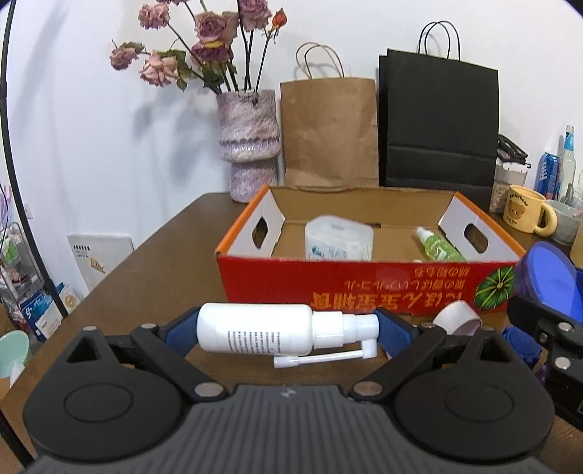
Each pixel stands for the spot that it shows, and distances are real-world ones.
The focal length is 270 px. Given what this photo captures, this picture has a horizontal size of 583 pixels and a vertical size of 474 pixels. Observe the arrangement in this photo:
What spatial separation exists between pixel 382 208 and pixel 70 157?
105.3cm

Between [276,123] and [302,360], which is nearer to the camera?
[302,360]

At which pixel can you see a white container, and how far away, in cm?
(339, 239), 24.4 cm

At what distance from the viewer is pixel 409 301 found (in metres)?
0.245

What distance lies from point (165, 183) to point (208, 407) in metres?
0.791

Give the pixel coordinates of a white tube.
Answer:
(456, 319)

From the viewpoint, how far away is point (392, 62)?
0.410m

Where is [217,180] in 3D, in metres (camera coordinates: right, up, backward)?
(-0.193, 0.168, -0.699)

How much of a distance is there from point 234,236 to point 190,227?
0.243 meters

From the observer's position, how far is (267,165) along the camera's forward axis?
56.9cm

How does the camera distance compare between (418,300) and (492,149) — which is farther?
(492,149)

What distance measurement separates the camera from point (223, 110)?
496 millimetres

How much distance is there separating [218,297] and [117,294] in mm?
150

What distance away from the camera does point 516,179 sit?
451 mm

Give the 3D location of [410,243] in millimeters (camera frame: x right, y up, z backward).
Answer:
(189, -1, -395)

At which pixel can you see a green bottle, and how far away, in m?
[435, 248], 0.331 m

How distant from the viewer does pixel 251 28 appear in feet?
1.183

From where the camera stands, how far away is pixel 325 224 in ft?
0.883

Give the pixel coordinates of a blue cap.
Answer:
(517,345)

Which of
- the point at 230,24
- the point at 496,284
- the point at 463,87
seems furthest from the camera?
the point at 463,87

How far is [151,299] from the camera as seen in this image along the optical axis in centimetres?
30.2

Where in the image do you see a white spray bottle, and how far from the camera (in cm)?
(255, 334), 12.7 cm

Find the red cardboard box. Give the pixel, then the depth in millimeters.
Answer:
[364,288], 243 millimeters
